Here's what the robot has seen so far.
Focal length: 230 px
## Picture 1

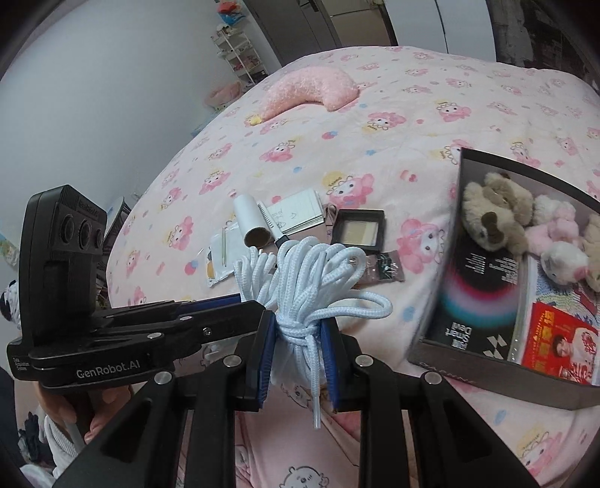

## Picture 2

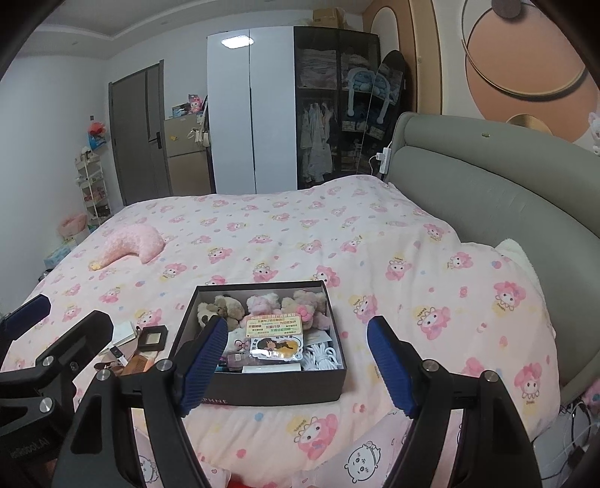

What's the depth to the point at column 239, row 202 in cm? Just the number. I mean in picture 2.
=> 120.8
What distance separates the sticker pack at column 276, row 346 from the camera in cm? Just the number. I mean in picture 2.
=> 39.0
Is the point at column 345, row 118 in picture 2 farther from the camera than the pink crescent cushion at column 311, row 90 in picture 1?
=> yes
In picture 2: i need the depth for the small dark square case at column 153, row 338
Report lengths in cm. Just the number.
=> 47.1
